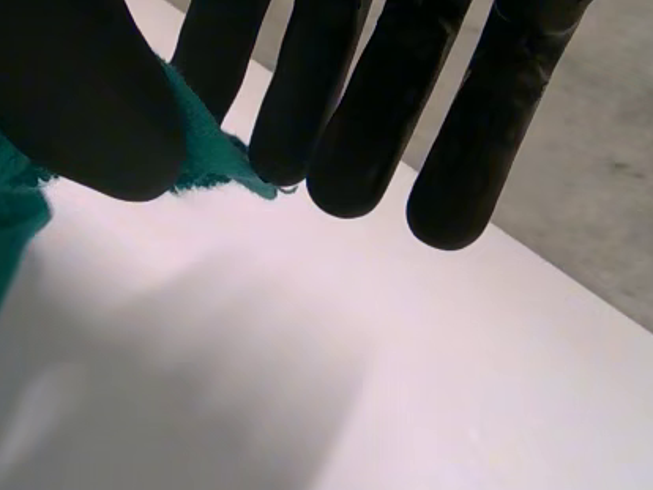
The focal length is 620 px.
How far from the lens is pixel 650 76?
55.9 centimetres

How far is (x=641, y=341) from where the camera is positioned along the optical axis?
22.19 inches

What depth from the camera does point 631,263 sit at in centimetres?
60.8

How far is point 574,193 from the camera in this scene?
1.985ft

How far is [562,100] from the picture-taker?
1.919ft

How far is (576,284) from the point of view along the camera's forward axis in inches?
23.44

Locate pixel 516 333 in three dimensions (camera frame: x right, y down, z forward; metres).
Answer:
(0.129, 0.060, 0.443)

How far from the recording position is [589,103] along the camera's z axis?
579 millimetres

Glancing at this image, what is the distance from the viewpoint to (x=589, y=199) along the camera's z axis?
0.603m

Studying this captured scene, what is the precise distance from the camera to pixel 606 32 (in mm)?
559
